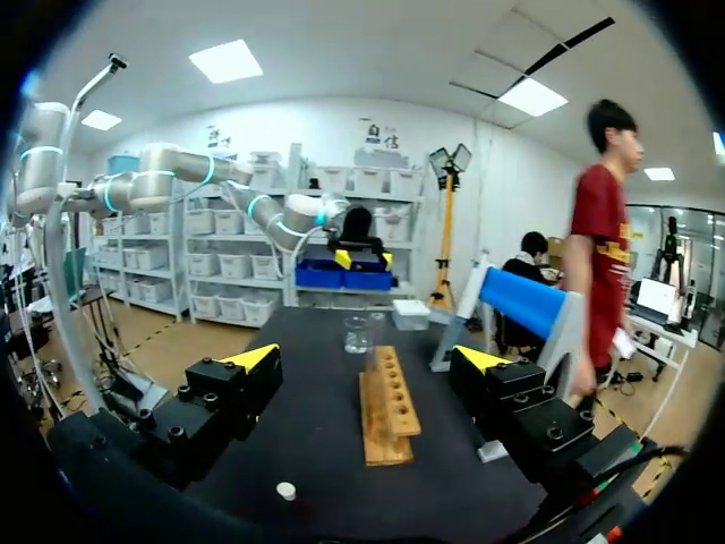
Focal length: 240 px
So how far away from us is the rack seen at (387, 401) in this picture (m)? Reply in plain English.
Depth: 0.31 metres.
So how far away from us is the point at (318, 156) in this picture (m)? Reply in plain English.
Depth: 2.37 metres.
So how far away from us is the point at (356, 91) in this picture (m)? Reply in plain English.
Depth: 2.16 metres.
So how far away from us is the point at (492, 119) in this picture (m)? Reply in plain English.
Depth: 2.34 metres.
